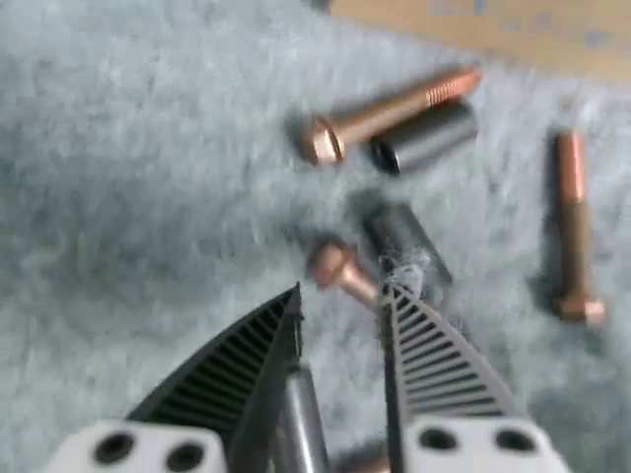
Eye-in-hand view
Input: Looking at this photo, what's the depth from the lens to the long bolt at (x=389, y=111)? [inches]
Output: Close to 6 in.
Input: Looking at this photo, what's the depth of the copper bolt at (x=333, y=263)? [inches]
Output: Close to 6 in.
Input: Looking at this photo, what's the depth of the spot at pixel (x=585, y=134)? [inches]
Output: Close to 7 in.
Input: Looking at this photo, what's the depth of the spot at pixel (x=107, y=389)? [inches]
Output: Close to 6 in.
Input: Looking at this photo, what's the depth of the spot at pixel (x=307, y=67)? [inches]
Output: Close to 7 in.
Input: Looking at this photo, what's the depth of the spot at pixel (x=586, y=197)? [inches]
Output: Close to 7 in.
